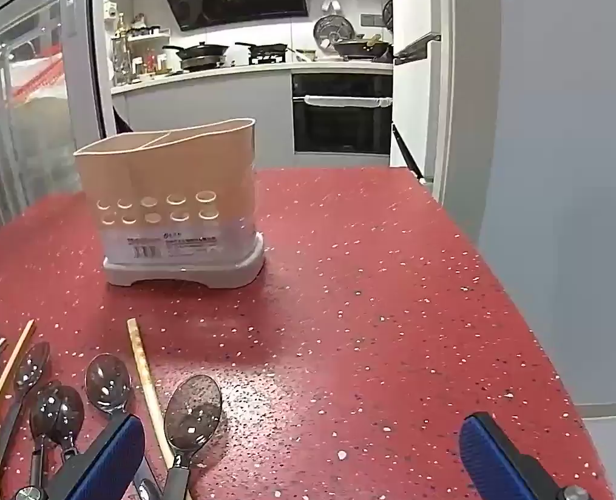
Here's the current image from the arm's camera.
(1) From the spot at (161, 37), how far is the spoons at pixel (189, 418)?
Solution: approx 273.0 cm
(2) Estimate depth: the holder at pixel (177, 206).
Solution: Roughly 27.8 cm from the viewpoint.
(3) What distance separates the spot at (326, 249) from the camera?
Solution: Approximately 37.0 cm.
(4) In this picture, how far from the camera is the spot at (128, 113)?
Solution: 202.4 cm, roughly.
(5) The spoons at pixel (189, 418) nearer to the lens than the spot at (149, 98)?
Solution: yes
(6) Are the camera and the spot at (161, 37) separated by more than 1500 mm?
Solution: yes
